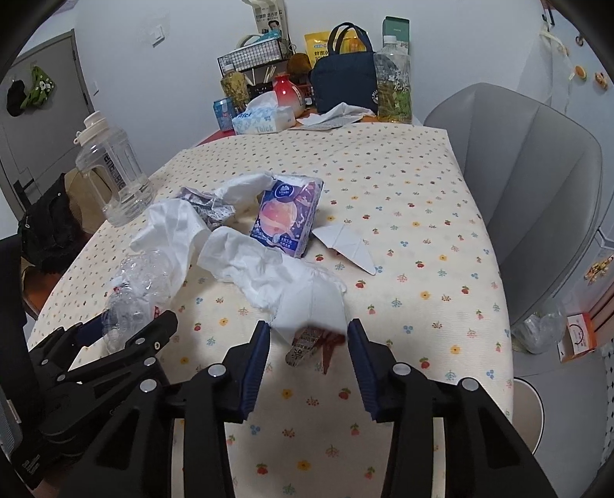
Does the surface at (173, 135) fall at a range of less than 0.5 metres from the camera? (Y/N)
N
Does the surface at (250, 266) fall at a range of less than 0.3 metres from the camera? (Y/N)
Y
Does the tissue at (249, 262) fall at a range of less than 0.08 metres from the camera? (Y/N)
N
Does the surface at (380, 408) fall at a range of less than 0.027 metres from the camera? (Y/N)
N
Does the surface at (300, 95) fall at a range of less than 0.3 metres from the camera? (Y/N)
N
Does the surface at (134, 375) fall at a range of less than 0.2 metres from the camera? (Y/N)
Y
